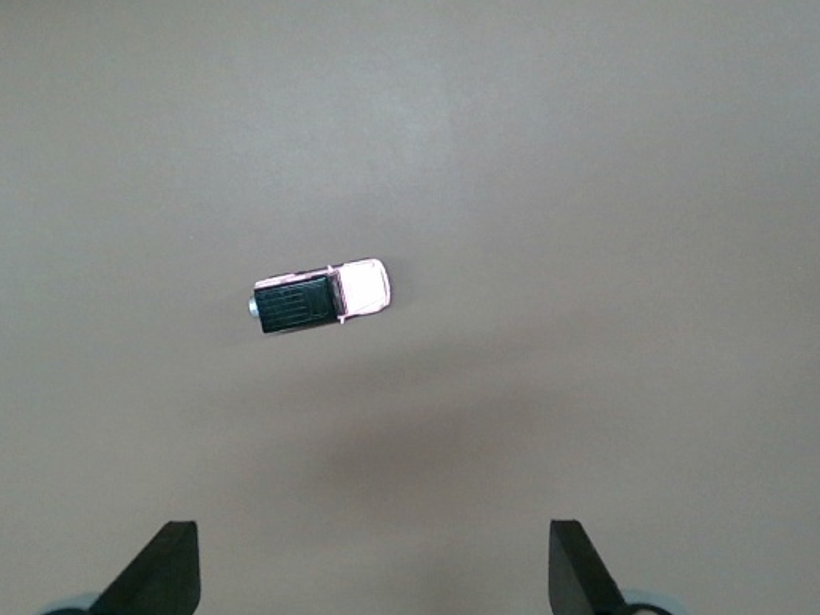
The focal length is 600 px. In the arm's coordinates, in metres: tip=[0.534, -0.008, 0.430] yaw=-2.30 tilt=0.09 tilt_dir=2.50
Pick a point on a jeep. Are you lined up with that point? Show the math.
Jeep: at (321, 296)
Where the gripper would land: (399, 292)
Offset right in the picture ≈ -0.072 m
Offset up in the picture ≈ 0.004 m
Picture right, in the arm's axes = (cos(yaw), sin(yaw)) = (cos(-2.30), sin(-2.30)) = (-0.666, -0.746)
Picture up, in the arm's axes = (-sin(yaw), cos(yaw)) = (0.746, -0.666)
Move = offset right * picture right + offset up * picture up = -0.072 * (-0.666, -0.746) + 0.004 * (0.746, -0.666) = (0.051, 0.051) m
Target = tip + move = (0.534, -0.008) + (0.051, 0.051) = (0.585, 0.043) m
Distance to move = sqrt(0.051^2 + 0.051^2) = 0.072 m
Lined up (within 0.02 m)? 0.072 >= 0.02, so no
